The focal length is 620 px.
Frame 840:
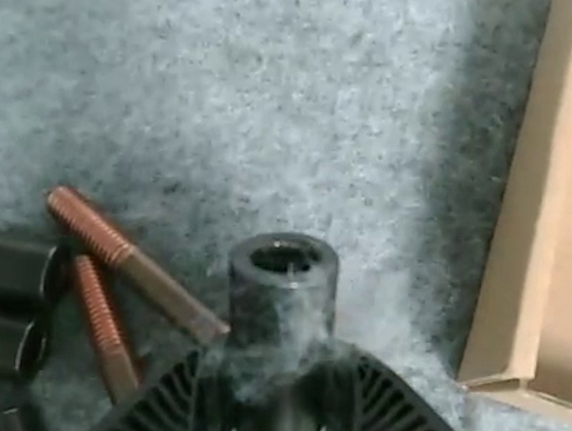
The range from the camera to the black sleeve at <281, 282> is 11 cm.
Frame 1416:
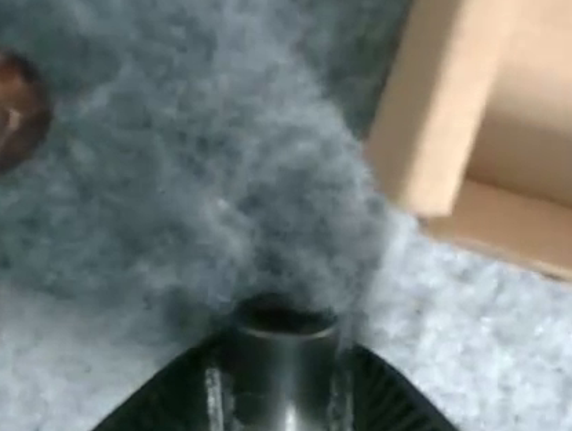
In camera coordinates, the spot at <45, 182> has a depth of 11 cm.
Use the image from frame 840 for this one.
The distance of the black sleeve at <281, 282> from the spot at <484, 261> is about 9 cm.
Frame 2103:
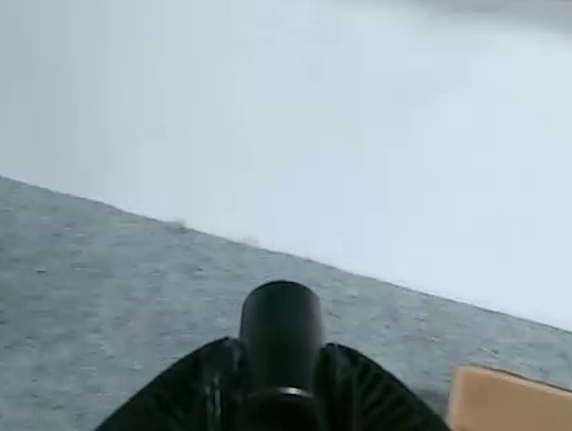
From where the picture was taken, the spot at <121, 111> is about 52 cm away.
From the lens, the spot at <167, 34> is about 48 cm away.
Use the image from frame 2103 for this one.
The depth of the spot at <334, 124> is 46 cm.
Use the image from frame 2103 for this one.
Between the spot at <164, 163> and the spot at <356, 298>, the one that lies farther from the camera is the spot at <164, 163>.
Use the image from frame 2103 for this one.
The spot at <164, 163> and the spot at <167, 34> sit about 10 cm from each other.
